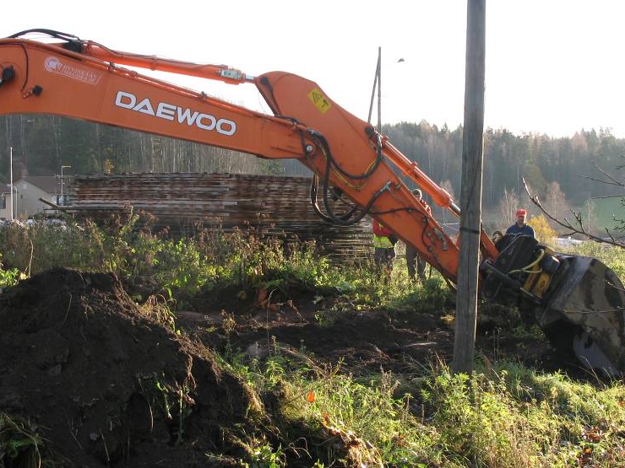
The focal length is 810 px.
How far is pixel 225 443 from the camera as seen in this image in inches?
188

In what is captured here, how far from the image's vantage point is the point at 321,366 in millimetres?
8090

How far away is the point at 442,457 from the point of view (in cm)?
589

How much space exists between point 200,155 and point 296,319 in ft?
118

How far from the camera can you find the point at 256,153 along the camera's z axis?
8843mm

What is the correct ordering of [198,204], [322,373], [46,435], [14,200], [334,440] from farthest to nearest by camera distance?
1. [14,200]
2. [198,204]
3. [322,373]
4. [334,440]
5. [46,435]

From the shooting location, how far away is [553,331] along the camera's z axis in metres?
9.26

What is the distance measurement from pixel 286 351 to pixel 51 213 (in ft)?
37.8

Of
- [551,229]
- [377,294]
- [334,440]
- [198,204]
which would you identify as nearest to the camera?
[334,440]

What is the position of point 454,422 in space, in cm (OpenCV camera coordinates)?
(112, 150, 643)

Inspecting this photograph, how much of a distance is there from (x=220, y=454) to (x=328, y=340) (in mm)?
5378

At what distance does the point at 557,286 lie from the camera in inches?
357

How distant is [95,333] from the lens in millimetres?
4863

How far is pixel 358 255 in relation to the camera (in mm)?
17289

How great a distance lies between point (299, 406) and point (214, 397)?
0.66 m

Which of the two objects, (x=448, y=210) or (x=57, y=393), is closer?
(x=57, y=393)

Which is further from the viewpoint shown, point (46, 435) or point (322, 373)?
point (322, 373)

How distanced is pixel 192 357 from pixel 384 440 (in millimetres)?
1606

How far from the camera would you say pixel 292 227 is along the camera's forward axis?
676 inches

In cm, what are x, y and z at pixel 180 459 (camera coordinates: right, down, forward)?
(-76, 129, 459)

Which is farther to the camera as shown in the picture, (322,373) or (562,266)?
(562,266)

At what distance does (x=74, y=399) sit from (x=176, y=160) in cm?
4394

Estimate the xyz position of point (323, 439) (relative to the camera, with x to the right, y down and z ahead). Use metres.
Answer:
(0.07, 1.32, 5.18)
